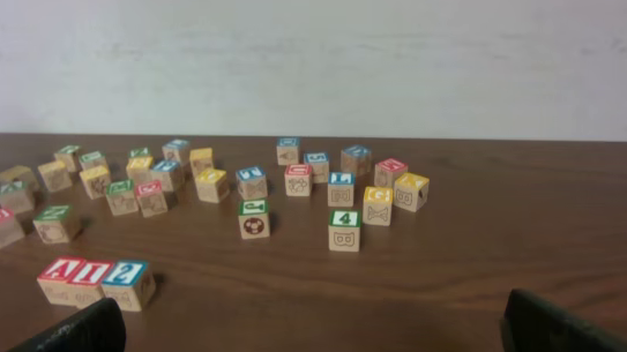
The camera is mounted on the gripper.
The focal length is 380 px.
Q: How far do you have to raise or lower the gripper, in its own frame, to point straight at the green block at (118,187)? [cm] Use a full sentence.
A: In the gripper's frame, the vertical correction needed to align with the green block at (118,187) is 10.7 cm down.
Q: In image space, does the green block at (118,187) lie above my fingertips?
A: Yes.
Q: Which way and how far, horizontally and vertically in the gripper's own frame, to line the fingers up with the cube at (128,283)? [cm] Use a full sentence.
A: The alignment correction needed for the cube at (128,283) in gripper coordinates is 14.5 cm left and 12.1 cm down.
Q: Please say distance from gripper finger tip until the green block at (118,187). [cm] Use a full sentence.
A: The straight-line distance between the gripper tips and the green block at (118,187) is 41.8 cm.
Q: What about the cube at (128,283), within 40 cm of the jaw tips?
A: yes
